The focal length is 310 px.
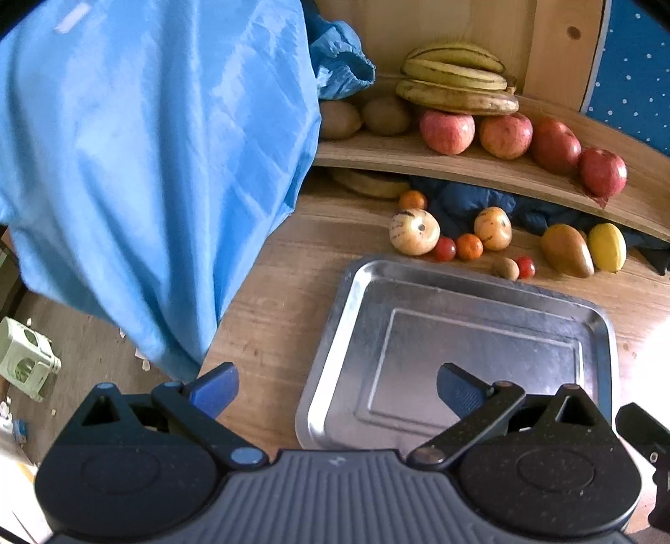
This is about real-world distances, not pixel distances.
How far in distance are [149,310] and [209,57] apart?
0.255 meters

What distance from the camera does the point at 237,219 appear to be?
0.286 metres

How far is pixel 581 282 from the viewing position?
0.906ft

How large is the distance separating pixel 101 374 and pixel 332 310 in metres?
1.367

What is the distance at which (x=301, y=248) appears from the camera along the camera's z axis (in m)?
0.334

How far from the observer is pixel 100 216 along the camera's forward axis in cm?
18.0

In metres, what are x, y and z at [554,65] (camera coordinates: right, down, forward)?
(0.263, -0.264, 0.231)

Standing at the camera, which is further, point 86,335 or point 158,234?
point 86,335

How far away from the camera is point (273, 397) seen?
242mm

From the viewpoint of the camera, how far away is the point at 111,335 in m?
1.143

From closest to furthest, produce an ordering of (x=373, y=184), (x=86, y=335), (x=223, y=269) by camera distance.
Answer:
(x=223, y=269) → (x=373, y=184) → (x=86, y=335)

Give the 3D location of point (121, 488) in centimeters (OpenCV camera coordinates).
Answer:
(-4.3, 4.1, 3.9)

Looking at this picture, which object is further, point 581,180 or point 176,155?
point 581,180

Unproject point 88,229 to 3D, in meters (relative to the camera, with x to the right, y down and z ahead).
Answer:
(-0.185, -0.040, 0.172)

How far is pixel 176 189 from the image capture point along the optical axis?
0.708 ft

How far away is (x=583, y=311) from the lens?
0.808 feet

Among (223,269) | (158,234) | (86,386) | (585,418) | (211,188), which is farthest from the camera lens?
(86,386)

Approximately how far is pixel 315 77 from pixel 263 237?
0.190 meters

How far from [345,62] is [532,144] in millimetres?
237

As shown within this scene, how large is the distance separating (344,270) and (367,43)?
0.938 ft

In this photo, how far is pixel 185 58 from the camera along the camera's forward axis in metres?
0.154

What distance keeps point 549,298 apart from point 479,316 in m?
0.081

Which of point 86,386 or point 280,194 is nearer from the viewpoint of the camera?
point 280,194
